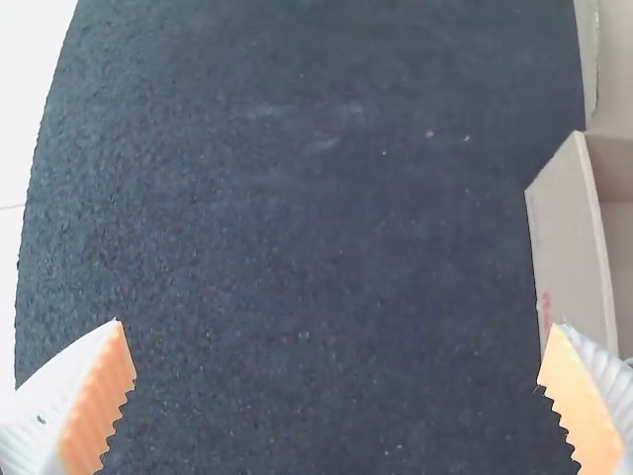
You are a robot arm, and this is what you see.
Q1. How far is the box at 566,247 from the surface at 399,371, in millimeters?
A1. 121 mm

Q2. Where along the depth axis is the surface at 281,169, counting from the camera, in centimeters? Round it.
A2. 34 cm

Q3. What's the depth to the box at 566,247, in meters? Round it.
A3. 0.29 m

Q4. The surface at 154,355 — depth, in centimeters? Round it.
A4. 30 cm

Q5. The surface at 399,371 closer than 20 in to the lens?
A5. yes

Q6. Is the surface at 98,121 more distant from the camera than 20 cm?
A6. yes

